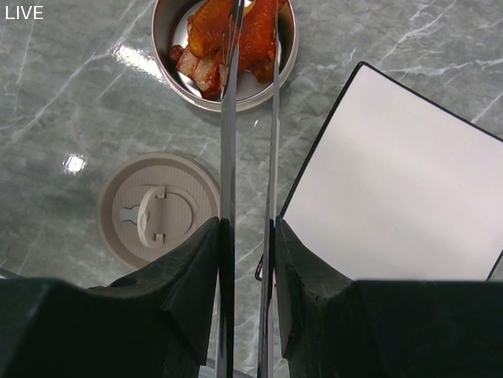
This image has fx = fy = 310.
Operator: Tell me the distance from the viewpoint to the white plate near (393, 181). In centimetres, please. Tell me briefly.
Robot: Roughly 28.8 cm.
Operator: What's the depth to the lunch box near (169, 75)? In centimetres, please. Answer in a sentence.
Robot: Its depth is about 23.5 cm.
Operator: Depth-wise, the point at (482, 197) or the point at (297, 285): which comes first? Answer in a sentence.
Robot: The point at (297, 285) is closest.
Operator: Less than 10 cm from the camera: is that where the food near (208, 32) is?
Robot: no
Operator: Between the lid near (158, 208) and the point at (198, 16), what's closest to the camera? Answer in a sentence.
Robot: It's the point at (198, 16).
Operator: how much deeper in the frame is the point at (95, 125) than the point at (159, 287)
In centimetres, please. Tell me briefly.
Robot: Around 21.8 cm deeper.
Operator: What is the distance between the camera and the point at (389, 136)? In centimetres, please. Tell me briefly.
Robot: Maybe 28.1 cm.
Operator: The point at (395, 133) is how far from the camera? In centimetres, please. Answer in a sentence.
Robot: I'd estimate 28.1 cm.
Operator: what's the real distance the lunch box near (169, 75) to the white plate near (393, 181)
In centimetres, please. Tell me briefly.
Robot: roughly 21.7 cm
